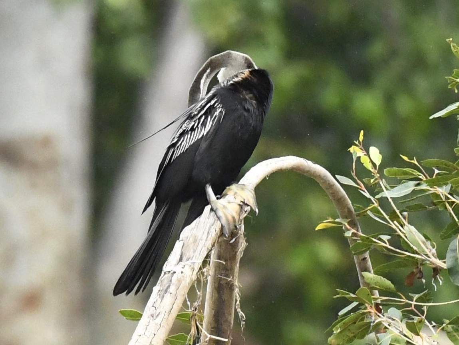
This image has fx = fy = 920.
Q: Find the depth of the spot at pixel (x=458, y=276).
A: About 153 cm from the camera.
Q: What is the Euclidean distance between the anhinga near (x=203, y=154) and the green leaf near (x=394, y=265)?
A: I get 56 cm.
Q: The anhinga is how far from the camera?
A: 204 cm or so.
